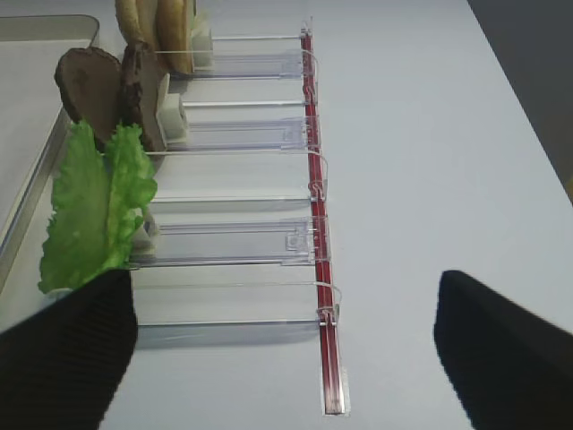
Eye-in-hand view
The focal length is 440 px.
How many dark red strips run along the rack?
There is one dark red strip.
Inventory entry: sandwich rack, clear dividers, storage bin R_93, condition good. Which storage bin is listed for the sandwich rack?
Bin R_93
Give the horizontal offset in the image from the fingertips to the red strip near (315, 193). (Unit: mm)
23mm to the right
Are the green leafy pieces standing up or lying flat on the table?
The green leafy pieces are standing up.
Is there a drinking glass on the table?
No, there is no drinking glass on the table.
